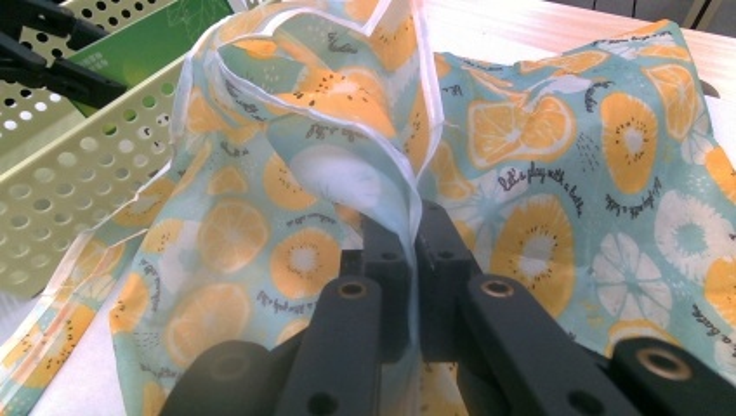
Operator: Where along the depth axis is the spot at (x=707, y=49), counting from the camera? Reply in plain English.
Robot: Depth: 302 millimetres.
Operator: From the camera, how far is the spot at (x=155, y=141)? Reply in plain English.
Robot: Looks like 267 millimetres.
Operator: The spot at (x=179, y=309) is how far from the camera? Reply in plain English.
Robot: 222 millimetres from the camera.
